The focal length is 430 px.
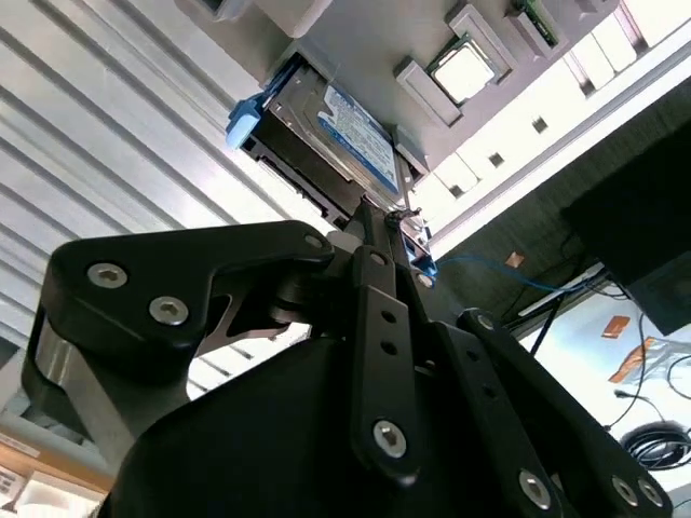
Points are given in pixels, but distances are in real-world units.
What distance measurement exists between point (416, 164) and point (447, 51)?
0.077m

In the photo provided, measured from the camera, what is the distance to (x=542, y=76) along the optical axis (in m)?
0.304

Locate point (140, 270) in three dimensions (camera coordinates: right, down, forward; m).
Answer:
(-0.037, 0.003, 0.078)

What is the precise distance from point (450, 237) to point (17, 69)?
362mm

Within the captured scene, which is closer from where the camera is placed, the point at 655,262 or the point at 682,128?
the point at 655,262

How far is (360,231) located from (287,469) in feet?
0.315

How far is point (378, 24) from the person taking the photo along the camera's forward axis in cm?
28.3

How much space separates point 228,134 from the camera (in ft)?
0.557

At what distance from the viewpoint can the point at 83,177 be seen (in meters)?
0.357

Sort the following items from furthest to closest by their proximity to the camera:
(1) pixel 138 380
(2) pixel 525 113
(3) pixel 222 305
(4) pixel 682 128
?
(4) pixel 682 128 → (2) pixel 525 113 → (3) pixel 222 305 → (1) pixel 138 380

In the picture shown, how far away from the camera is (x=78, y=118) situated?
33.1 centimetres

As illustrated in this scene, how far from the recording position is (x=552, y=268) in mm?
1338

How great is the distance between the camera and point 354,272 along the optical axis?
0.358ft

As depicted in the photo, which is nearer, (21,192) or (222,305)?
(222,305)

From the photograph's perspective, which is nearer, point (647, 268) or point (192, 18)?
point (192, 18)

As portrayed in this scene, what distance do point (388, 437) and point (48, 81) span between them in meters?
0.375

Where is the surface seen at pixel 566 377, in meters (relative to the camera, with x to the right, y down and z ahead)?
(0.730, 0.396, 1.393)

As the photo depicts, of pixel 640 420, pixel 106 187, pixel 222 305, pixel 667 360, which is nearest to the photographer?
pixel 222 305

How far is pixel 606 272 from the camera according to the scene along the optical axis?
103.2 cm

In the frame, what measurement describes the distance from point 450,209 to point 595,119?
0.127 m

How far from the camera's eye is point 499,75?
0.288 metres

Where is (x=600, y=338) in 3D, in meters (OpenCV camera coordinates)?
(0.784, 0.250, 1.294)

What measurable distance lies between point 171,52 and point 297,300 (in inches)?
10.81
